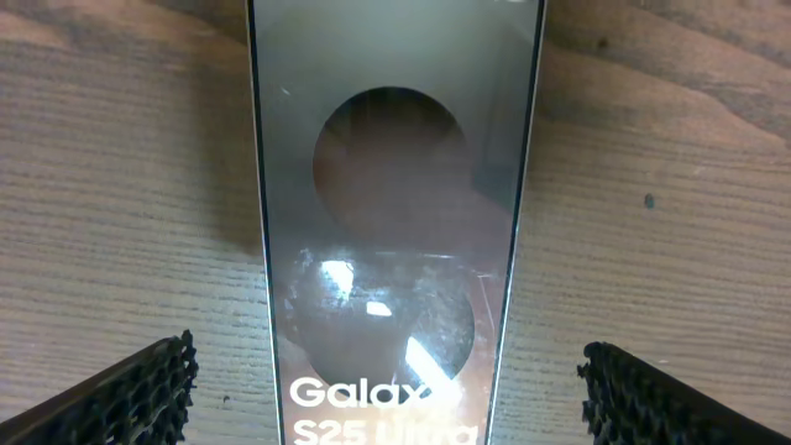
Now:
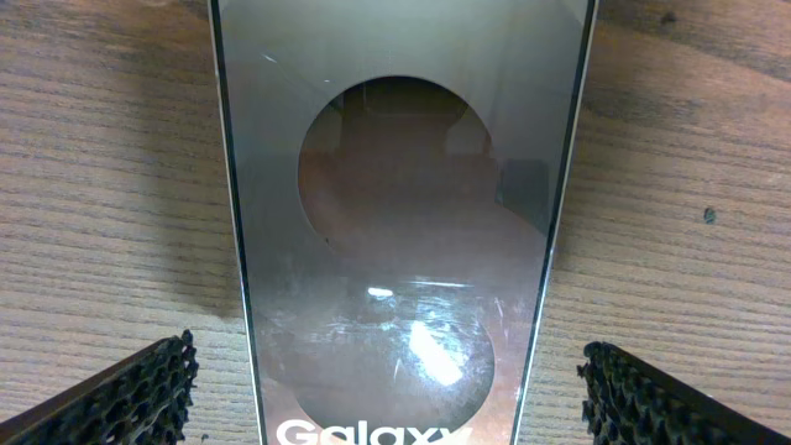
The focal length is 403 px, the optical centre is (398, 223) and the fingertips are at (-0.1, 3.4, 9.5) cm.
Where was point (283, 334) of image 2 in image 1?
[298, 299]
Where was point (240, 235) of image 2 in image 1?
[265, 215]
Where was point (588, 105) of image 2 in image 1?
[544, 111]
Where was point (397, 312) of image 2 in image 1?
[393, 280]
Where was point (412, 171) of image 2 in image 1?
[404, 163]
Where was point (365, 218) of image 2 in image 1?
[366, 201]
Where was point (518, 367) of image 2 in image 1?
[494, 328]
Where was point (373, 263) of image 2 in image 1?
[373, 239]
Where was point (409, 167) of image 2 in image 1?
[402, 160]
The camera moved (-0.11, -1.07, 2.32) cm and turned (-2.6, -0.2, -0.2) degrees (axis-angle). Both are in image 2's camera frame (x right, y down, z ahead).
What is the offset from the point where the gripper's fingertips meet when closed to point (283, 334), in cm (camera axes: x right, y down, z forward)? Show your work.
In image 1: (298, 299)
Lens distortion: small
Corrected for the turn = (298, 299) rotated by (2.6, 0.2, 0.2) degrees = (300, 280)
Parallax in y = 280 - 334 = -54 px
Pixels from centre = 280 - 223 = 57 px
Depth = (focal length * move down - pixels from centre * move ahead) / parallax = (403 * (-1.07) - 57 * 2.32) / (-54) = (-431.21 - 132.24) / (-54) = -563.45 / (-54) = 10.4 cm
Right of the camera = (x - centre x) * depth / focal length = (283 - 398) * 10.4 / 403 = -3.0 cm
Down from the camera = (y - centre y) * depth / focal length = (334 - 223) * 10.4 / 403 = 2.9 cm
From the fingertips = (right, down, depth) - fingertips = (-3.0, 2.9, 10.4) - (-0.1, 3.4, 9.5) = (-2.9, -0.5, 0.9) cm
If I closed now, would that point be between the fingertips? maybe
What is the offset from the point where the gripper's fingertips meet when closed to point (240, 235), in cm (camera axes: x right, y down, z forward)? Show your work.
In image 1: (265, 215)
Lens distortion: small
Corrected for the turn = (265, 215) rotated by (2.6, 0.2, 0.2) degrees = (266, 196)
Parallax in y = 196 - 235 = -39 px
Pixels from centre = 196 - 223 = -27 px
Depth = (focal length * move down - pixels from centre * move ahead) / parallax = (403 * (-1.07) - (-27) * 2.32) / (-39) = (-431.21 - (-62.64)) / (-39) = -368.57 / (-39) = 9.5 cm
Right of the camera = (x - centre x) * depth / focal length = (240 - 398) * 9.5 / 403 = -3.7 cm
Down from the camera = (y - centre y) * depth / focal length = (235 - 223) * 9.5 / 403 = 0.3 cm
From the fingertips = (right, down, depth) - fingertips = (-3.7, 0.3, 9.5) - (-0.1, 3.4, 9.5) = (-3.6, -3.1, 0.0) cm
If I closed now, would that point be between the fingertips? no
